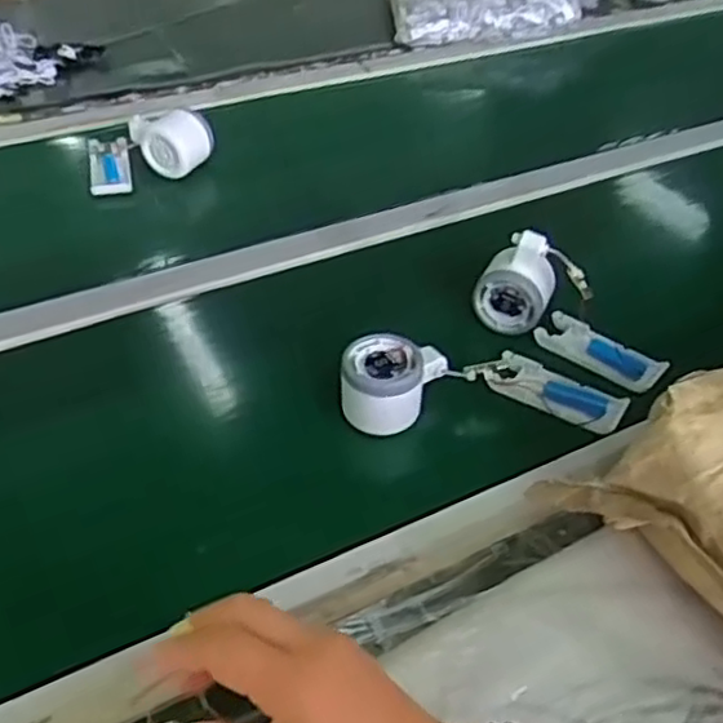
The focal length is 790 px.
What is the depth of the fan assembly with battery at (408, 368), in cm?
59.9
